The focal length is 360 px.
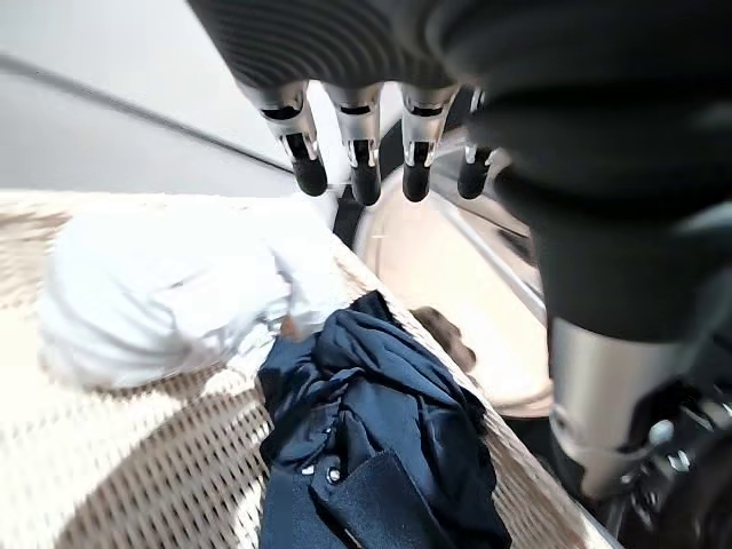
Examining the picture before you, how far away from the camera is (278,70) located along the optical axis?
0.241ft

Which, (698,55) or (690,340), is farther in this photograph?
(690,340)

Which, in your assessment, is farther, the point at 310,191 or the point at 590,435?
the point at 310,191

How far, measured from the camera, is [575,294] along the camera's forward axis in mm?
62

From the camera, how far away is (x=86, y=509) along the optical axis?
0.509 feet

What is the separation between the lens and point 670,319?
0.189ft

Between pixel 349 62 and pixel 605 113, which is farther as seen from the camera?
pixel 349 62

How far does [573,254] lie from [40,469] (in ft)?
0.721

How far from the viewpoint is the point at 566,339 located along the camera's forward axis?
70mm

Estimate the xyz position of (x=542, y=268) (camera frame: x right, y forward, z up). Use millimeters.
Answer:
(31, 65, 5)

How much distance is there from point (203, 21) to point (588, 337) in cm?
9.2

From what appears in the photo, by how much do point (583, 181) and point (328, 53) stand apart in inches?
1.97

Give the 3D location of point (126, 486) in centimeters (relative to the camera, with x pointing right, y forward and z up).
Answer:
(-12.0, 17.4, -9.3)

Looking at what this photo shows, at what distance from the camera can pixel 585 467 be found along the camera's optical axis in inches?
3.50

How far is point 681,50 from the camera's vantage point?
39 mm

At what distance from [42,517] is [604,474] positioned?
205 mm

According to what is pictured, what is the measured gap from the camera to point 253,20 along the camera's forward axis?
63 millimetres
